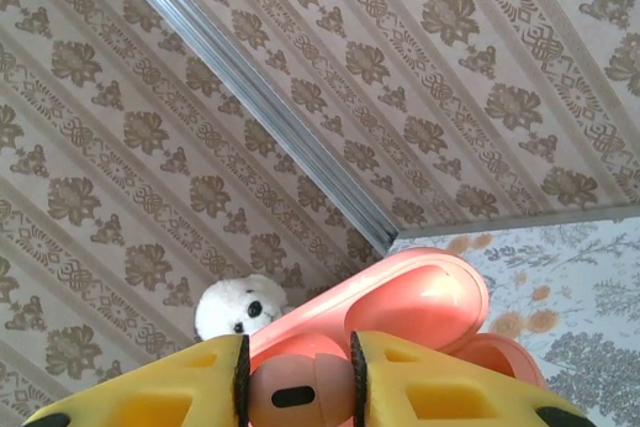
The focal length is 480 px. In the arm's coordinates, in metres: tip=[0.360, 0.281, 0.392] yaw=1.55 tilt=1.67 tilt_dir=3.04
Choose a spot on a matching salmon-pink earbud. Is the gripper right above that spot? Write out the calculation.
Matching salmon-pink earbud: at (287, 396)
Where the gripper would land: (300, 357)
Offset right in the picture ≈ -0.002 m
Offset up in the picture ≈ -0.010 m
Picture right, in the arm's axes = (cos(yaw), sin(yaw)) = (cos(1.55), sin(1.55)) = (0.021, 1.000)
Picture up, in the arm's axes = (-sin(yaw), cos(yaw)) = (-1.000, 0.021)
Move = offset right × picture right + offset up × picture up = -0.002 × (0.021, 1.000) + (-0.010) × (-1.000, 0.021) = (0.010, -0.002) m
Target = tip + move = (0.360, 0.281) + (0.010, -0.002) = (0.370, 0.279) m
Length of the move = √(0.010² + (-0.002)²) = 0.010 m
Lined up (within 0.02 m)? 0.010 < 0.02, so yes
